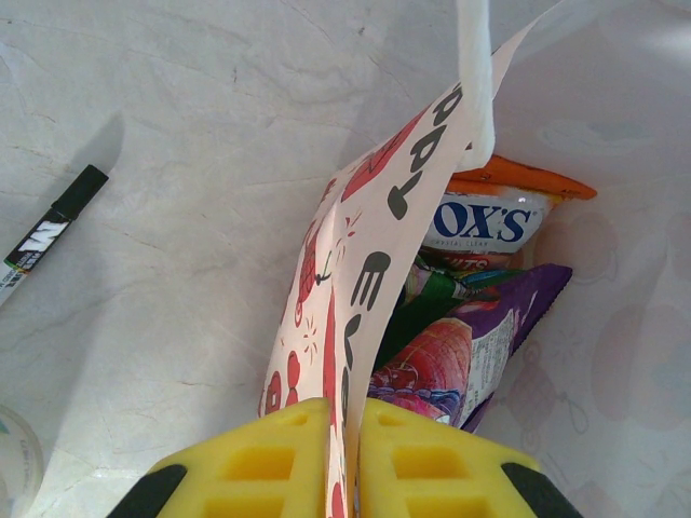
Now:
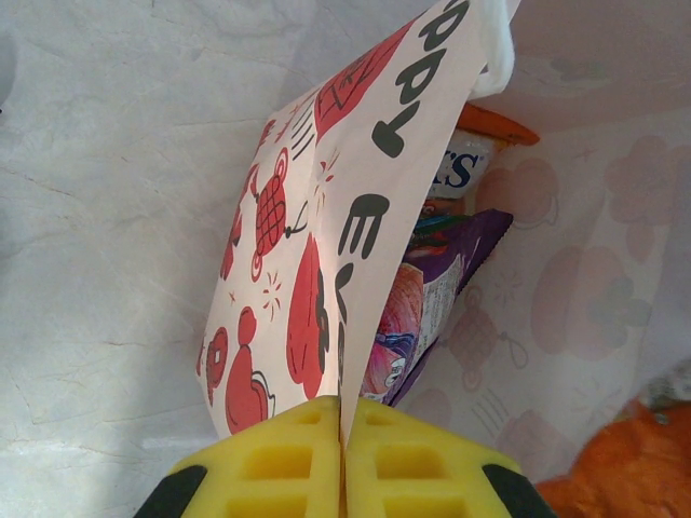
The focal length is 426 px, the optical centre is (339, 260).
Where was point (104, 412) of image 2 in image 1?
[173, 447]
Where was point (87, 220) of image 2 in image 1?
[170, 270]
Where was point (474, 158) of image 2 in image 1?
[526, 213]
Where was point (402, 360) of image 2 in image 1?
[446, 418]
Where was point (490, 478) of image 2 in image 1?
on the gripper
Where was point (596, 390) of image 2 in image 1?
[666, 464]
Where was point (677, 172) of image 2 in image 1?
out of view
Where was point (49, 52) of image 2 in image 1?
[149, 128]
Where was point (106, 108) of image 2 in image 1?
[190, 172]
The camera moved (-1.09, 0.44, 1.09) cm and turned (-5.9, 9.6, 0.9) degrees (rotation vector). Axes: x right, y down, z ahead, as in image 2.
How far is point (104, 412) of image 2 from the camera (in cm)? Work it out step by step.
Same point in image 1: (173, 447)
Lens distortion: small
Without the rotation = (173, 447) rotated by (5.9, -9.6, -0.9) degrees = (96, 413)
Disparity in x = 96 - 104 = -8 px, too small to triangulate
Depth ≈ 28.2 cm
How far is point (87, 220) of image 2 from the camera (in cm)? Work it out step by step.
Same point in image 1: (170, 270)
Lens distortion: small
Without the rotation = (170, 270) rotated by (5.9, -9.6, -0.9) degrees = (80, 228)
Disparity in y = 228 - 220 = 8 px, too small to triangulate
Depth ≈ 27.1 cm
